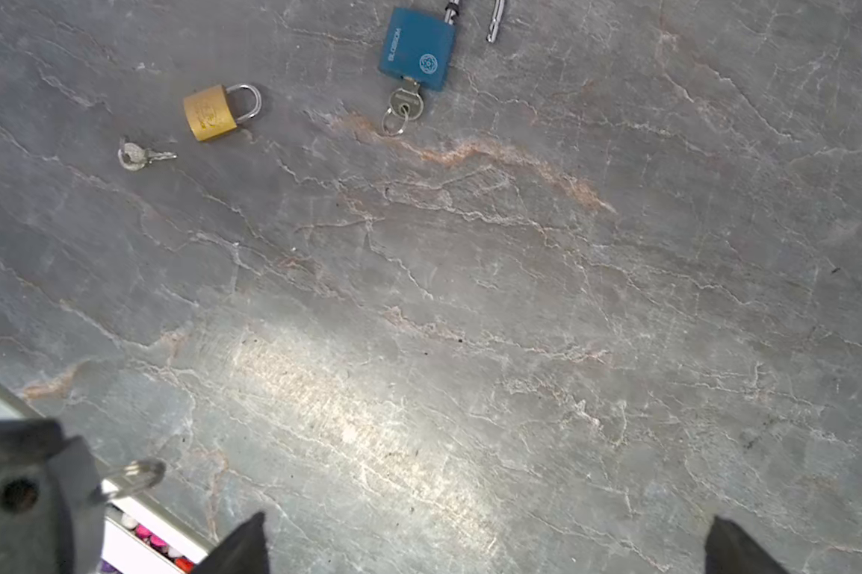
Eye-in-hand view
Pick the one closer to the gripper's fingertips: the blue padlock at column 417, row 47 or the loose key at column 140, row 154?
the blue padlock

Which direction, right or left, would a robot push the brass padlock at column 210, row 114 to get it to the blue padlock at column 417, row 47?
right

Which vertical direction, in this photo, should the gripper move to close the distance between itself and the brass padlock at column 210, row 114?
up

